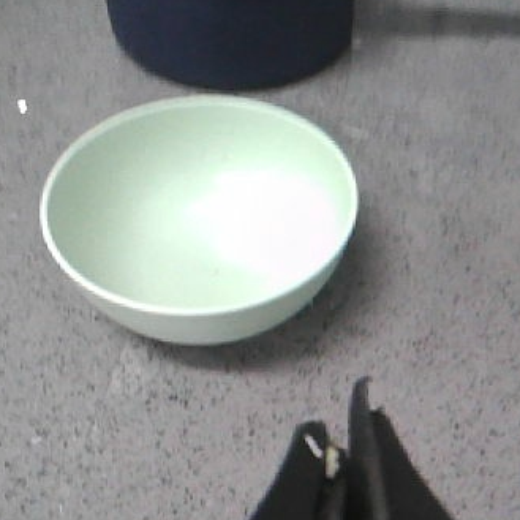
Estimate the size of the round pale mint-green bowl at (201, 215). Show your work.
Real size ≈ 13.0 cm
Edge pixels: (40, 220), (356, 220)
Apparent size = 356 − 40 = 316 px
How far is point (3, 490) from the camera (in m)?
0.30
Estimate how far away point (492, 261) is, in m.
0.39
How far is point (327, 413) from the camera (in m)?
0.33
